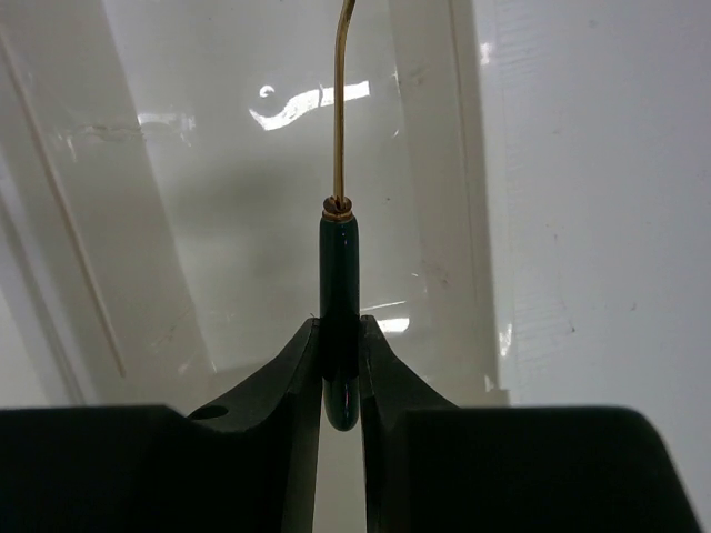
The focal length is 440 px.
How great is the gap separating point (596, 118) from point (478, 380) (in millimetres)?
147

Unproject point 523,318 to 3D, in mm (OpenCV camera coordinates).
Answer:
(93, 27, 246)

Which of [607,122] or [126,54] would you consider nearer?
[126,54]

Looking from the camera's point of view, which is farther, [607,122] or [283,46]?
[607,122]

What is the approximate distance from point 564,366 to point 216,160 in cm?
22.4

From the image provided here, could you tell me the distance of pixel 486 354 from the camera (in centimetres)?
15.8

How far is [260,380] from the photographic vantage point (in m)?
0.091

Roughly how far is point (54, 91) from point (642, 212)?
272 mm

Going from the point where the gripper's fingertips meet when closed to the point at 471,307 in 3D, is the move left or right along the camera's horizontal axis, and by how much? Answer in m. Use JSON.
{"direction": "right", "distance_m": 0.047}

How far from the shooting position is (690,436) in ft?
0.930

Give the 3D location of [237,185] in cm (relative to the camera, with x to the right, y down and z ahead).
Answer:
(-5.7, -4.0, 20.8)

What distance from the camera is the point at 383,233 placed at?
221 mm

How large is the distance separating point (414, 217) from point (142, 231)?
126 millimetres

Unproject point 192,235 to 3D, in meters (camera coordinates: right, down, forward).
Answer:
(-0.080, -0.016, 0.212)

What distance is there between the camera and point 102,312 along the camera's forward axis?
147 millimetres

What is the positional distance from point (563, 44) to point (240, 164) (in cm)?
16.4

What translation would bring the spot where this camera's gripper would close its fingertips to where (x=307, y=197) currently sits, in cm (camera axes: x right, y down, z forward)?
(-1.9, -5.4, 6.3)

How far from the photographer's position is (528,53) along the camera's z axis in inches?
8.18

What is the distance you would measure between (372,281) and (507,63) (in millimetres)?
124

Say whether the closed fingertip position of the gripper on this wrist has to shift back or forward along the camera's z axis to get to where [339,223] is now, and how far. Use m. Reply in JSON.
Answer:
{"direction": "back", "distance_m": 0.036}

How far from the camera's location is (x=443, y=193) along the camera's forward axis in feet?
0.571

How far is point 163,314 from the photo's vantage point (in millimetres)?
195

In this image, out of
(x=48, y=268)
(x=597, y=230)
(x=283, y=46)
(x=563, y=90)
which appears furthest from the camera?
(x=597, y=230)

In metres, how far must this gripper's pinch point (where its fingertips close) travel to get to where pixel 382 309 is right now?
0.086

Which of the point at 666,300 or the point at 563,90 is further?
the point at 666,300

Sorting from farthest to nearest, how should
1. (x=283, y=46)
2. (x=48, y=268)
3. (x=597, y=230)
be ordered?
(x=597, y=230) → (x=283, y=46) → (x=48, y=268)

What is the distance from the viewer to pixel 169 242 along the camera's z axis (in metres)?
0.210
